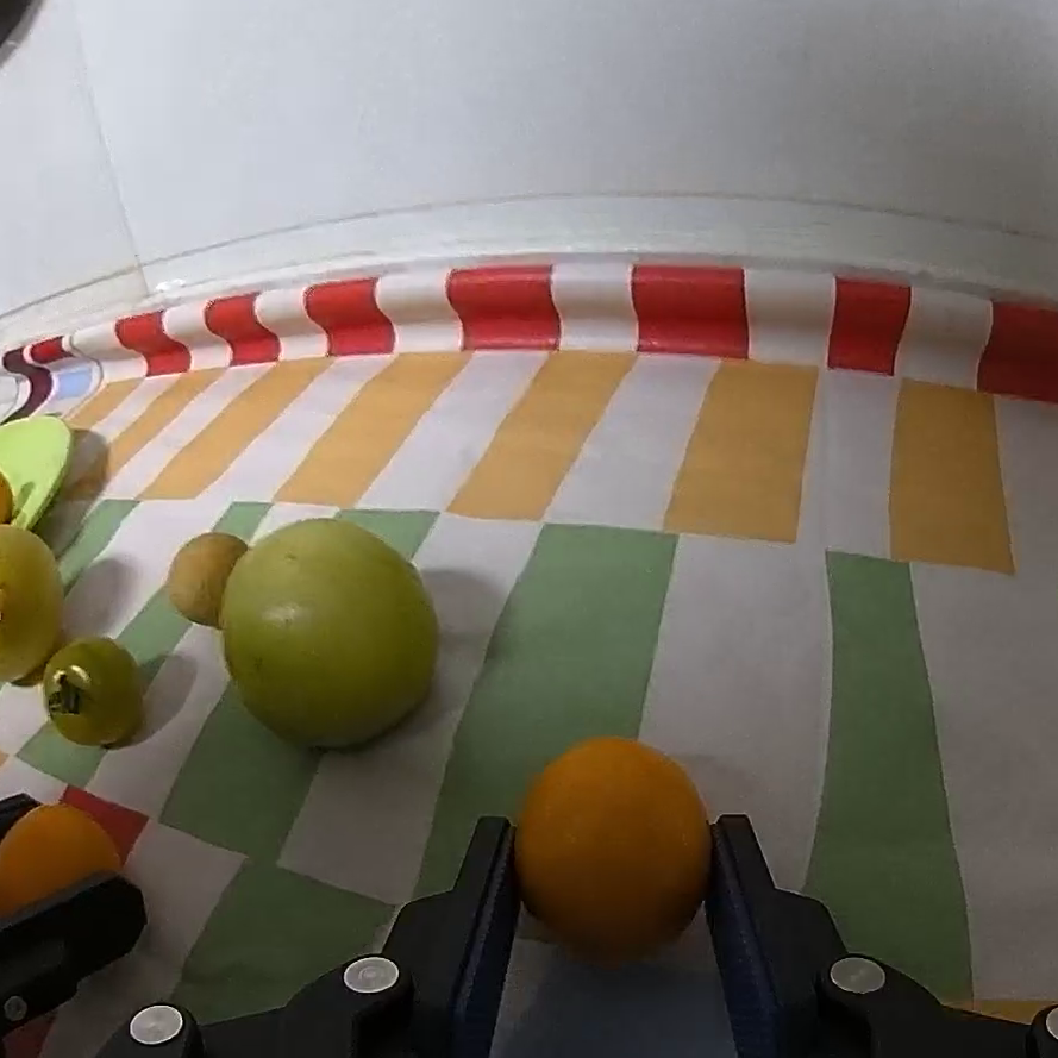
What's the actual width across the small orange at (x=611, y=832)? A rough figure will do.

30 millimeters.

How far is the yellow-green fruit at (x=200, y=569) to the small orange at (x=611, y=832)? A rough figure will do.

143 millimeters.

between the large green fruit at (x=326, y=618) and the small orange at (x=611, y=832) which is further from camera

The large green fruit.

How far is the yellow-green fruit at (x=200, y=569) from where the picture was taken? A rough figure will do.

179 millimeters.

